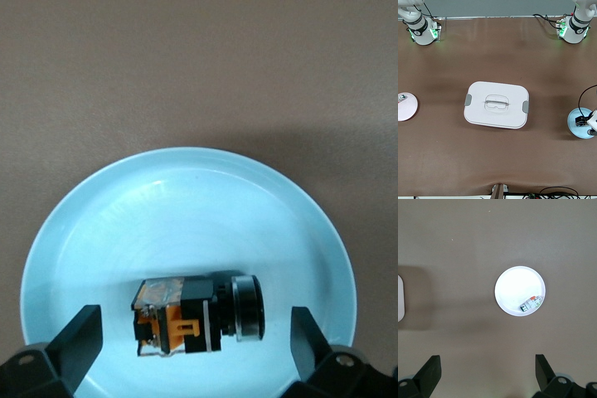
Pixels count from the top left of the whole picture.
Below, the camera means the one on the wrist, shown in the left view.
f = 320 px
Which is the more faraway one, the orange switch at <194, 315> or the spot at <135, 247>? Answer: The spot at <135, 247>.
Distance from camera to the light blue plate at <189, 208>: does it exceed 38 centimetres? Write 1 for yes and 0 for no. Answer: 0
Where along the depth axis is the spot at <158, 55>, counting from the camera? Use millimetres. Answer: ~180 millimetres.
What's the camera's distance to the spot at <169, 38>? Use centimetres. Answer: ~17.9 centimetres.
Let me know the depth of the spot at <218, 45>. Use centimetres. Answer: ~17.8 centimetres.
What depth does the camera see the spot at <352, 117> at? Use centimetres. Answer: ~18.0 centimetres.
